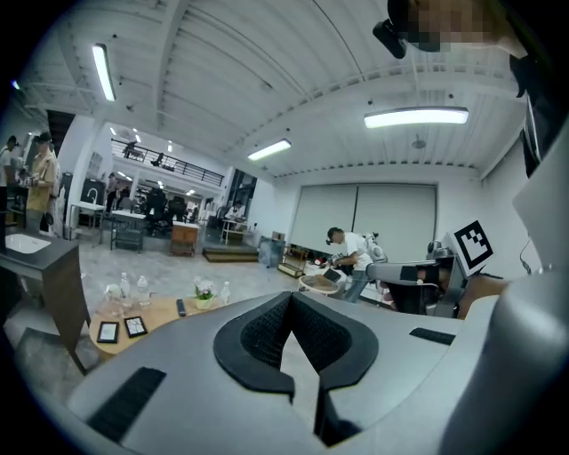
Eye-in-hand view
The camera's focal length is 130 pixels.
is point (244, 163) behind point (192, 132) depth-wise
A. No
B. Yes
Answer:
B
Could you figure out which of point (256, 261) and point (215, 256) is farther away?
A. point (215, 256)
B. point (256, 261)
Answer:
B
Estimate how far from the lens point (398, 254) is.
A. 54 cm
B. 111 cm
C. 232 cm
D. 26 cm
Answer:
C
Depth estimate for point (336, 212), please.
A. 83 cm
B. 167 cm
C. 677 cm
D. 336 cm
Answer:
D
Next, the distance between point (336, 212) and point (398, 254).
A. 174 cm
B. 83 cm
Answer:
A
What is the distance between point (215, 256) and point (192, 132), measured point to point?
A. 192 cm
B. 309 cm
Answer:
B
